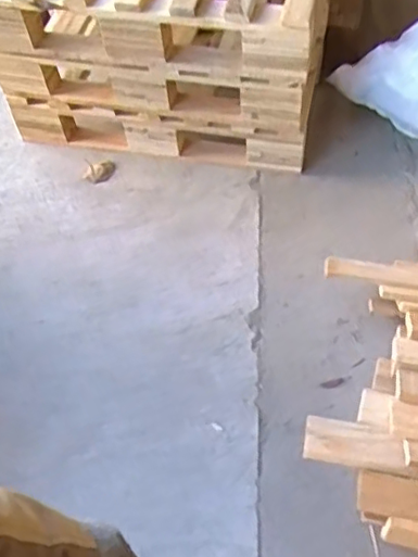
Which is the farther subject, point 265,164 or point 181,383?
point 265,164

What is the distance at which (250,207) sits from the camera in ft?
4.473

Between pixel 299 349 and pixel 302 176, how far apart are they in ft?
1.372

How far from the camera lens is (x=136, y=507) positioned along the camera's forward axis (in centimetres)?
104.0

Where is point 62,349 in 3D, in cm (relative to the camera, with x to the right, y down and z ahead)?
(-26.4, 12.6, 118.8)

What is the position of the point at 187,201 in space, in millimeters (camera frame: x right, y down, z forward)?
(-47, -167, 1399)

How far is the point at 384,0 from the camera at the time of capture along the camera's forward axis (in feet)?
5.617

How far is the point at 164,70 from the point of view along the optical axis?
1.255 meters

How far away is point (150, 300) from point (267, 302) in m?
0.220

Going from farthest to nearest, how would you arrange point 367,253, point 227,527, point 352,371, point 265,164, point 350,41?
point 350,41, point 265,164, point 367,253, point 352,371, point 227,527

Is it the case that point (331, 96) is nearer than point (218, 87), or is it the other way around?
point (218, 87)

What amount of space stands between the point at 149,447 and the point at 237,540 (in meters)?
0.200

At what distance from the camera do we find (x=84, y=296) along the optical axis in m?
1.258

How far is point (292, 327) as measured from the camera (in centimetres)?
119.7

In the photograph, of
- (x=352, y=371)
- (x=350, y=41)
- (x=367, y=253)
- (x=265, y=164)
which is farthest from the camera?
(x=350, y=41)

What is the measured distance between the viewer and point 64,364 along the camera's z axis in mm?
1171

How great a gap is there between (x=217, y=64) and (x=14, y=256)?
56.6 centimetres

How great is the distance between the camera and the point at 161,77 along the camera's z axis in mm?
1273

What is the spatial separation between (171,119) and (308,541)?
0.852 metres

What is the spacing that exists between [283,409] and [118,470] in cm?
28.5

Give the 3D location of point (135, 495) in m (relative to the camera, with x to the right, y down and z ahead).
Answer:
(-0.115, 0.337, 1.050)

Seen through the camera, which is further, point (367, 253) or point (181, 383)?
point (367, 253)

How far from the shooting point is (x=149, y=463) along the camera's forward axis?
1.078 m
